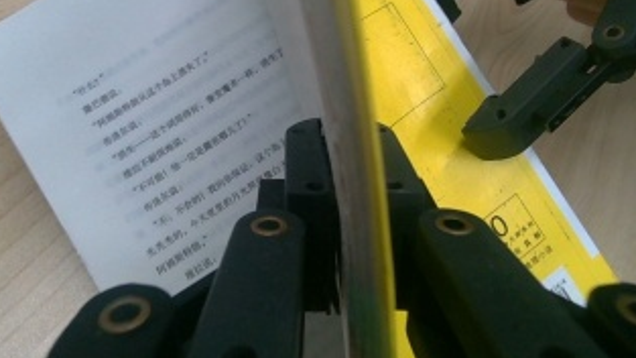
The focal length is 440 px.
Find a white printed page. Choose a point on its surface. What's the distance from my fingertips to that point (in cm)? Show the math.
Where the fingertips would meet: pixel (328, 159), depth ≈ 11.4 cm
White printed page: pixel (131, 74), depth ≈ 14.8 cm
Forward = object depth − fingertip depth = 14.8 − 11.4 = 3.4 cm
Right of the fingertips ≈ -6.3 cm
Down from the fingertips ≈ -2.6 cm
Straight-line distance = √(forward² + right² + down²) = √(3.4² + (-6.3)² + (-2.6)²) = 7.6 cm
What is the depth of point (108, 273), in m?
0.129
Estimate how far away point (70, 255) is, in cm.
15.9
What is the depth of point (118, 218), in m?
0.133
